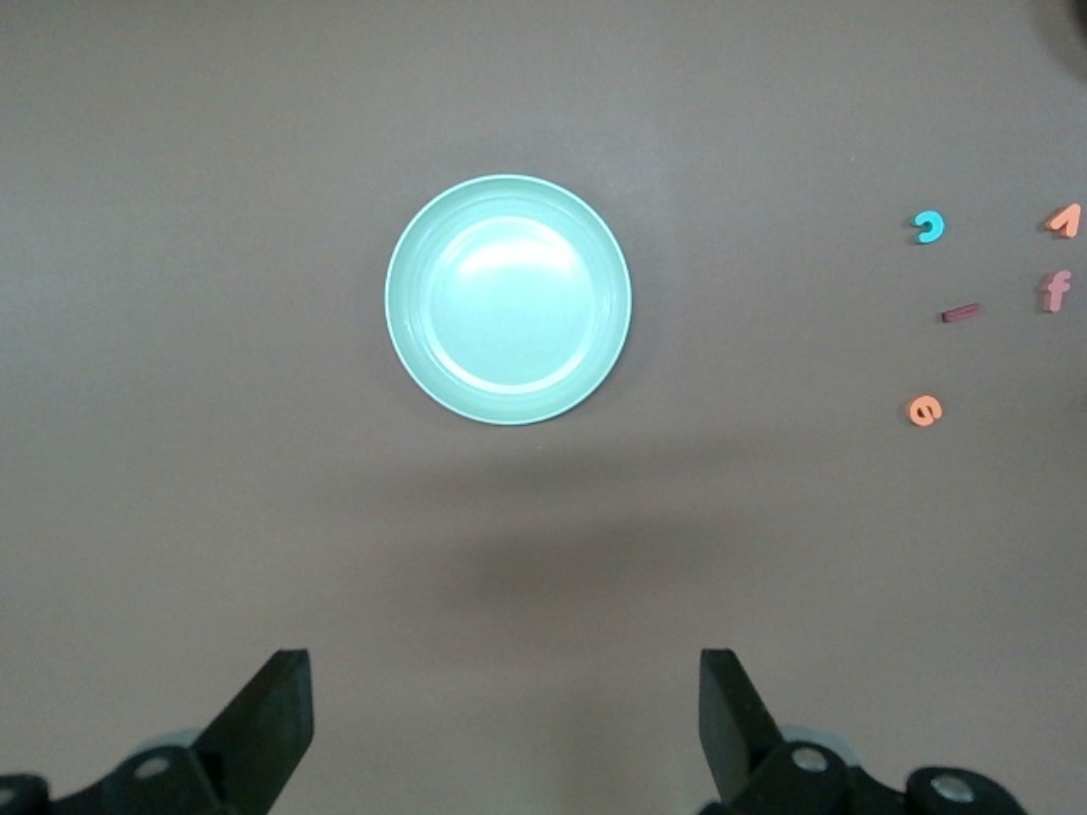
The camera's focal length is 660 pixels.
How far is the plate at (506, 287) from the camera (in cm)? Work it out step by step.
Actual size ≈ 19.6 cm
Edges: (508, 175), (508, 423)
Apparent size = 423 − 175 = 248 px
Depth = focal length × actual size ÷ apparent size = 660 × 19.6 ÷ 248 = 52.2 cm
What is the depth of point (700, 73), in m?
0.517
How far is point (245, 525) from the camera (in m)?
0.581
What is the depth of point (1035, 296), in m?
0.539
